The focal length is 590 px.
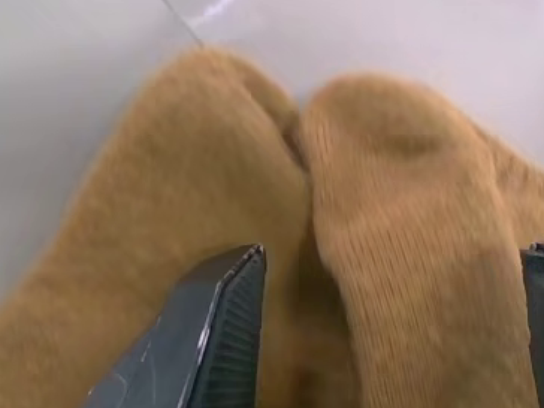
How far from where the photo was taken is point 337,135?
4.82 inches

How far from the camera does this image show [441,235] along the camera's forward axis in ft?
0.338

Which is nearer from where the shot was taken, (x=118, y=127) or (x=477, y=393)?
(x=477, y=393)

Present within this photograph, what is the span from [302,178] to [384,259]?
26 mm

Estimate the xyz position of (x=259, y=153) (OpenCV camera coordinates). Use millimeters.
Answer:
(-2, -9, 111)

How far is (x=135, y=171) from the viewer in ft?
0.336

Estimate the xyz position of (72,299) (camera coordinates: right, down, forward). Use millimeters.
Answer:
(-29, 14, 91)

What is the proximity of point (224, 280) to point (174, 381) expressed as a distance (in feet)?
0.060

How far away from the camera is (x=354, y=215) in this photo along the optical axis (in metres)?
0.109

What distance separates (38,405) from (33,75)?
7.0 centimetres

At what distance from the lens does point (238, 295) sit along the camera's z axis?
0.082 meters

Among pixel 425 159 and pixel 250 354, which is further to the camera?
pixel 425 159

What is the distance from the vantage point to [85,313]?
91 mm

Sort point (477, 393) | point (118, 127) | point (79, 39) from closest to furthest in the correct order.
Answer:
point (477, 393) → point (118, 127) → point (79, 39)

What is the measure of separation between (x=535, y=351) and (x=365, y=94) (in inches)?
2.53

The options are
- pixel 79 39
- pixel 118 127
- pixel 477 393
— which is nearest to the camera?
pixel 477 393

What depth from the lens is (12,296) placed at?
0.091 m

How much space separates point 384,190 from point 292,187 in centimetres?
1.8

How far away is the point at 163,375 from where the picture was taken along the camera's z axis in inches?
2.63

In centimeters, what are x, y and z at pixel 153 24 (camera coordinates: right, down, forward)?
(-3.0, -4.6, 15.6)

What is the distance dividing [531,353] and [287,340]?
0.040 meters

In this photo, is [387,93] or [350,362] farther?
[387,93]

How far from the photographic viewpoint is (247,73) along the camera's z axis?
0.122 meters
